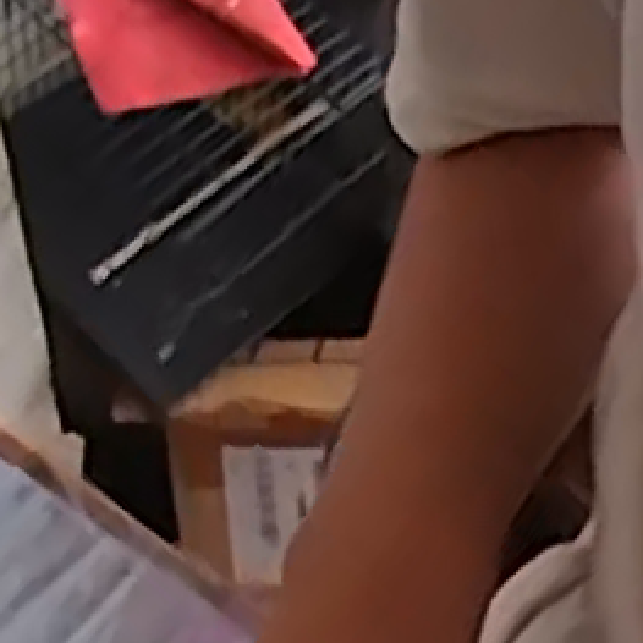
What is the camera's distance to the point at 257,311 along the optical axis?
940mm

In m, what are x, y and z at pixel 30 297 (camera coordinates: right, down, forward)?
(-0.166, -0.014, 0.886)

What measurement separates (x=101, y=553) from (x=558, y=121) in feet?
0.631

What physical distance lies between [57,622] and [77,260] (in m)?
0.466

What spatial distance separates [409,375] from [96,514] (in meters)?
0.149

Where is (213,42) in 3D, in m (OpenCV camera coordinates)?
(-0.057, -0.148, 0.817)

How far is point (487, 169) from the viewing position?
42.6 centimetres

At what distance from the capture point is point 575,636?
420 millimetres

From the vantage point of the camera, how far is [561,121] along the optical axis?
1.394 ft

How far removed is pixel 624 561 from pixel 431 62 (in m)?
0.140

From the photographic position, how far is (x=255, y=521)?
102.7cm

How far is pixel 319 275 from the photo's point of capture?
950mm

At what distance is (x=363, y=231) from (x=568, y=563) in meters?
0.538

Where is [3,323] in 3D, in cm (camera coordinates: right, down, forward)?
(-18.1, 0.1, 88.4)

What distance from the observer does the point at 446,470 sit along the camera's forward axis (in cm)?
37.2

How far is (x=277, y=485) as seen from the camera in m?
1.013

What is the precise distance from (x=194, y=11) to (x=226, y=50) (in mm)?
41

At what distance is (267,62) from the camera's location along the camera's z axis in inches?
31.78
